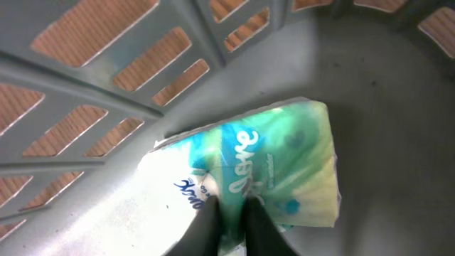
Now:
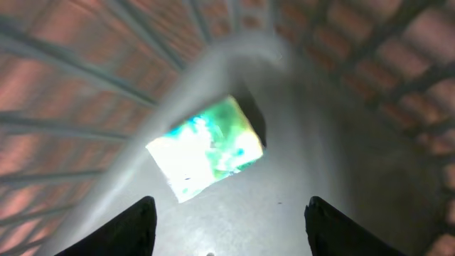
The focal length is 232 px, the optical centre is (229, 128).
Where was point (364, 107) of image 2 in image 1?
out of view
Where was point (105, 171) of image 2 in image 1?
[49, 206]
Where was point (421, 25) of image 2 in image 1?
out of view
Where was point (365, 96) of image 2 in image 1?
out of view
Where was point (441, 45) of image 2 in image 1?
out of view
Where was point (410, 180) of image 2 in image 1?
out of view
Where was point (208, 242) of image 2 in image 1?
out of view
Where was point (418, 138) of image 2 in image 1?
out of view
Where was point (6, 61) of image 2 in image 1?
out of view
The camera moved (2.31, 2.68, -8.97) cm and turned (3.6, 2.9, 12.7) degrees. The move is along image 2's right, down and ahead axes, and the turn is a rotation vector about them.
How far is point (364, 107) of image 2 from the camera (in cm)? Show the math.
Match in image 1: out of view, so can't triangulate
Depth by eye: about 18.8 cm
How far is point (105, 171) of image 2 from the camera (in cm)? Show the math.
Match in image 1: (49, 206)
Lens distortion: small
With the camera's turn undone = (49, 206) rotated by (-3.6, -2.9, -12.7) degrees = (49, 268)
Parallax in y = 268 - 171 = 97 px
Pixels from centre = 268 - 128 = 140 px
Depth = (focal length * move down - pixels from centre * move ahead) / parallax = (232 * 2.68 - 140 * (-8.97)) / 97 = (621.76 - (-1255.8)) / 97 = 1877.56 / 97 = 19.4 cm
